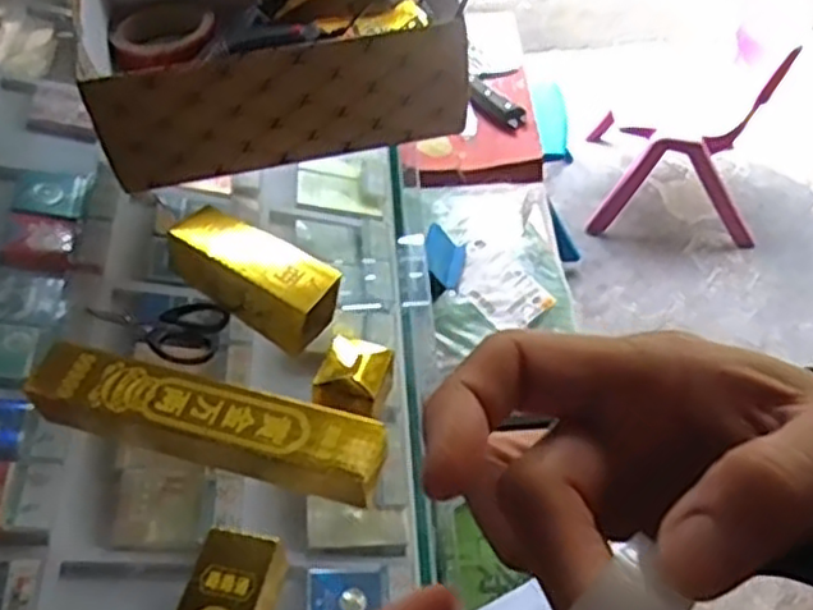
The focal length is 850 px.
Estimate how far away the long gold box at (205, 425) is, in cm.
56.5
